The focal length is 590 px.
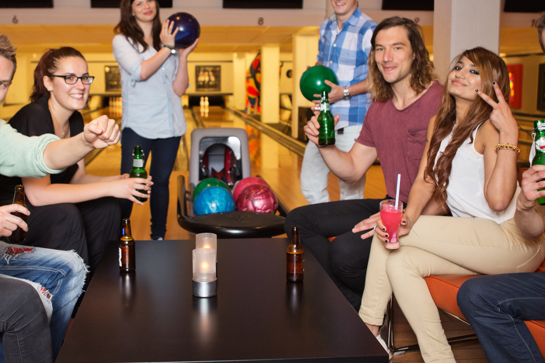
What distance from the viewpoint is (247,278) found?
67.1 inches

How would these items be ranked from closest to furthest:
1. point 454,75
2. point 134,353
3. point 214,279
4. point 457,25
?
point 134,353 → point 214,279 → point 454,75 → point 457,25

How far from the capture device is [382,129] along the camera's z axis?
2.32m

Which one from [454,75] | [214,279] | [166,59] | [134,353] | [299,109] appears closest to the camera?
[134,353]

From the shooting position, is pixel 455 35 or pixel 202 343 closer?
pixel 202 343

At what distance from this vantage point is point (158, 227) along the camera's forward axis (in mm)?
3148

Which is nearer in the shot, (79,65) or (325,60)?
(79,65)

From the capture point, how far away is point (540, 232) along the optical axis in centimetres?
175

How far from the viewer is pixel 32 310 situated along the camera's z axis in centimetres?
138

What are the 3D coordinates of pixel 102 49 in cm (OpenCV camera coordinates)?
(-393, -305, 1311)

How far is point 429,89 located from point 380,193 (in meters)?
2.87

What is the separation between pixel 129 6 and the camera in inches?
113

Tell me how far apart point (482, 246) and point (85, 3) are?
19.7 ft

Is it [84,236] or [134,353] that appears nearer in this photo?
[134,353]

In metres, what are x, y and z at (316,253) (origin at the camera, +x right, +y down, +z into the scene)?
(0.16, 0.27, 2.21)

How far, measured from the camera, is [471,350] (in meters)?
2.24

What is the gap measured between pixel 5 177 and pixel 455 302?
4.88 ft

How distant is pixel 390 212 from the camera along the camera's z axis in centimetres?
168

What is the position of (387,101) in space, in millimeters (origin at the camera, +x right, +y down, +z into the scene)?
(449, -314, 2345)

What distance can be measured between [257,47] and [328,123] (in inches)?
458

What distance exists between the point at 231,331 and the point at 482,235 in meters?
0.90

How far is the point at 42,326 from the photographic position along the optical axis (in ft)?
4.60

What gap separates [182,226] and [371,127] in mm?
902
